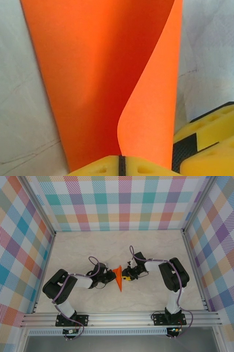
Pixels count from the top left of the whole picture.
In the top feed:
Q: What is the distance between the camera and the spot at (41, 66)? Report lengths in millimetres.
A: 85
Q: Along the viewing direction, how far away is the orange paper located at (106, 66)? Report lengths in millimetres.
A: 98
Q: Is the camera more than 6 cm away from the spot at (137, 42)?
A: yes
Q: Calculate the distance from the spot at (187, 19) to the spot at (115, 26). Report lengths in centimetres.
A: 7.5
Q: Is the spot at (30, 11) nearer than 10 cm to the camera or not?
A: yes
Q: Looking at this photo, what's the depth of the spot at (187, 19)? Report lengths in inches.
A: 6.2
